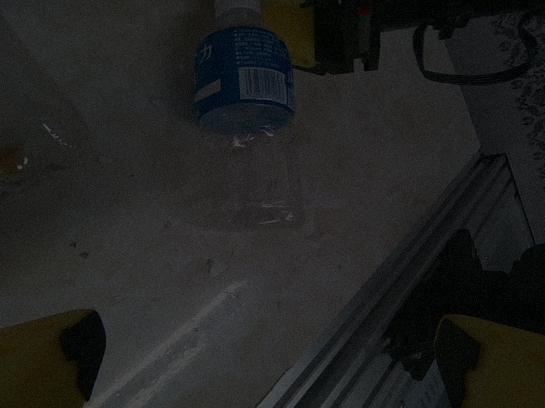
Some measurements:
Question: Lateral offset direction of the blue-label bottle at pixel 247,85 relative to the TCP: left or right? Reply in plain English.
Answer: Left, I think.

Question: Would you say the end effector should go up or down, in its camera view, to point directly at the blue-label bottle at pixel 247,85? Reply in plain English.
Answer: Move the hand up.

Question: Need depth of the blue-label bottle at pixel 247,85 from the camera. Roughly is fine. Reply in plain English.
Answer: Roughly 19cm.

